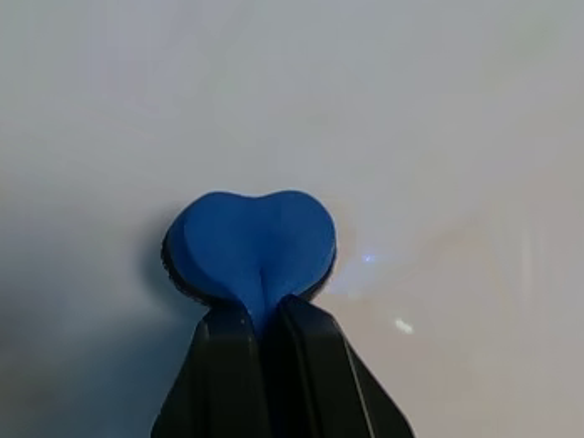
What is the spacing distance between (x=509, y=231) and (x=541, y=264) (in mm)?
12

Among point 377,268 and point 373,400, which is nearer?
point 373,400

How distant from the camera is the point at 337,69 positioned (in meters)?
0.185

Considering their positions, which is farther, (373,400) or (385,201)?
(385,201)

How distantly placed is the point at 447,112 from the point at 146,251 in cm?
8.8

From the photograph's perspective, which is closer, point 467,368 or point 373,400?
point 373,400

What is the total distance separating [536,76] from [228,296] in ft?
0.355

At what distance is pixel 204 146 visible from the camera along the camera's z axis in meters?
0.179

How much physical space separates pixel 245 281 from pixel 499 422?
3.04 inches

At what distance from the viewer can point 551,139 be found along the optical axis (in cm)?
17.9

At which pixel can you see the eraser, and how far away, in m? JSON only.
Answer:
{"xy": [253, 244], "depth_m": 0.137}

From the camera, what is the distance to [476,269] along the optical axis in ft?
0.560

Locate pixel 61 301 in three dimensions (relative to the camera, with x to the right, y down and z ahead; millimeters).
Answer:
(-61, 22, 170)

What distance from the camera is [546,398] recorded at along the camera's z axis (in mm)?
162

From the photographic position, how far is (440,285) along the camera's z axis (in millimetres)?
170

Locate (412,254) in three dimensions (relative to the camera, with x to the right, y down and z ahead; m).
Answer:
(0.031, 0.010, 0.172)

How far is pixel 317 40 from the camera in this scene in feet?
0.613

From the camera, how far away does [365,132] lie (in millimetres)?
180
